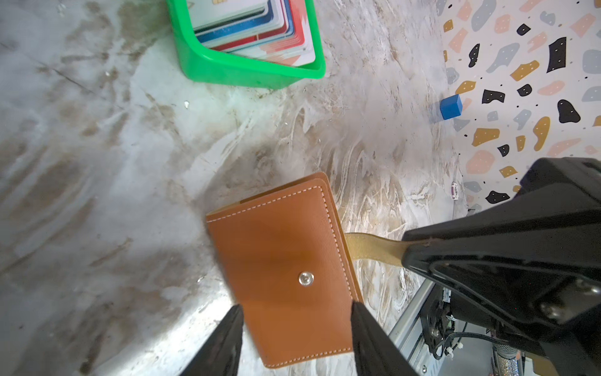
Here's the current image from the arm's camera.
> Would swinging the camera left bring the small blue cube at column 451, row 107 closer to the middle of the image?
No.
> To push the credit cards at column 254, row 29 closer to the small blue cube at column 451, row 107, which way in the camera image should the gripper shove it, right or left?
Right.
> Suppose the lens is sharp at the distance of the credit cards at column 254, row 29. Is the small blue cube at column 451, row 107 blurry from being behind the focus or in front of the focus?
Behind the focus.
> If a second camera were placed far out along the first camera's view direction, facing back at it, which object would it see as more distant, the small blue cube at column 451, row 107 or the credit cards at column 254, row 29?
The credit cards.
